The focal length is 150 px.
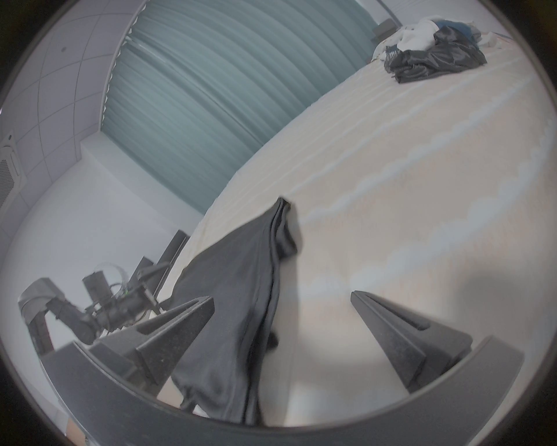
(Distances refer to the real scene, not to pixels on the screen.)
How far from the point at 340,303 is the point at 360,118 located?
27.9 cm

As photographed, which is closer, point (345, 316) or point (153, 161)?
point (345, 316)

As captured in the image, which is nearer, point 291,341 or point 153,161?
point 291,341

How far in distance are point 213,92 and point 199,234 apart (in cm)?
146.8

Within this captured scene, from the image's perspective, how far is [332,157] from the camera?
19.2 centimetres

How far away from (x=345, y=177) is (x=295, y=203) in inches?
2.74

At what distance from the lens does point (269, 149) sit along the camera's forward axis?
0.737m

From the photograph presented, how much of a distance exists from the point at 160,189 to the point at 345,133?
269.4cm

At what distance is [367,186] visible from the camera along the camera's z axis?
0.382 ft

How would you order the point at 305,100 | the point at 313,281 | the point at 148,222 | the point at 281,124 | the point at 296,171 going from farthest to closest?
1. the point at 148,222
2. the point at 281,124
3. the point at 305,100
4. the point at 296,171
5. the point at 313,281

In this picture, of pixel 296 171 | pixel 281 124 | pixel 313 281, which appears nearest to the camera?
pixel 313 281

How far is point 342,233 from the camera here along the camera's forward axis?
10.9 centimetres

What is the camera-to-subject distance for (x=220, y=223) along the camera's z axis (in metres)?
0.456

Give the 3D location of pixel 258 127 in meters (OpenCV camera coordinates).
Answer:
(-0.207, -0.984, 1.391)

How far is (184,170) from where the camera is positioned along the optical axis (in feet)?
5.994

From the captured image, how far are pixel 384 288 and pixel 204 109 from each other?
1.918 metres

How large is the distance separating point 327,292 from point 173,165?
95.70 inches

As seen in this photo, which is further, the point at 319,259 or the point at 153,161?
the point at 153,161

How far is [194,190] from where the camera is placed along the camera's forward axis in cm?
206.8

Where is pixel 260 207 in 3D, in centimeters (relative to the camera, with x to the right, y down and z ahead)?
(-3.4, -3.0, 27.9)

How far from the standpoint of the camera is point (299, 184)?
21.7cm

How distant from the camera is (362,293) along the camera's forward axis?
6.9 cm

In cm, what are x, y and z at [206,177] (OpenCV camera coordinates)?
(-97.8, -62.1, 189.8)
